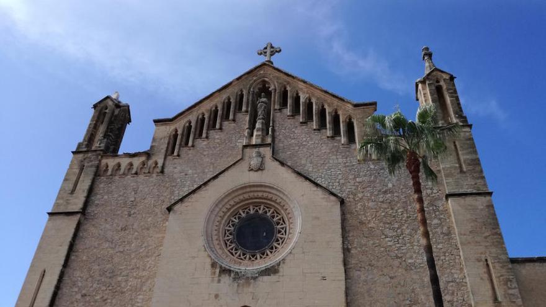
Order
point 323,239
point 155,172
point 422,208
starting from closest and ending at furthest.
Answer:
point 422,208 < point 323,239 < point 155,172

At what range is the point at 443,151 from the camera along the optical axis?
1532cm

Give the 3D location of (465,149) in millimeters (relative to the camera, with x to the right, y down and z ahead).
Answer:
(7301, -141, 16984)

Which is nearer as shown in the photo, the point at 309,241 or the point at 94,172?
the point at 309,241

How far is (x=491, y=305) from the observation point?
529 inches

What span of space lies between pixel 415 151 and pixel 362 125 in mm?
4534

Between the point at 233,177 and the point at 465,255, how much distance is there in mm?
8789

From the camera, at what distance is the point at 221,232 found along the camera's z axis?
17.0m

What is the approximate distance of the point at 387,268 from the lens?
14844 mm

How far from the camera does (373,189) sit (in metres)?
16.8

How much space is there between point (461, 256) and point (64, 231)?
14.8 meters

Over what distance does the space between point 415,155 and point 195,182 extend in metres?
9.01

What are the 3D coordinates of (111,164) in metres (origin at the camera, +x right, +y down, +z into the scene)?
(-7.14, 0.49, 19.81)

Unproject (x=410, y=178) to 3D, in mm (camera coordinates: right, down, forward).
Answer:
(5184, 960, 16906)

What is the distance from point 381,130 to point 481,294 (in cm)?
595

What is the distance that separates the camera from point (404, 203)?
1628 cm

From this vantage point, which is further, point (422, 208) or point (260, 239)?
point (260, 239)

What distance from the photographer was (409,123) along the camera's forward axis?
14414 millimetres

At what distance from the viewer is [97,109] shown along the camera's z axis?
72.7 feet

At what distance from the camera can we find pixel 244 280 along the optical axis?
15.1m

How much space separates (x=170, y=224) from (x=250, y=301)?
4.45 m

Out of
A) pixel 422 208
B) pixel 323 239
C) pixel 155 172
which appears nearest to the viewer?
pixel 422 208

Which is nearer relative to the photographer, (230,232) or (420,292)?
(420,292)
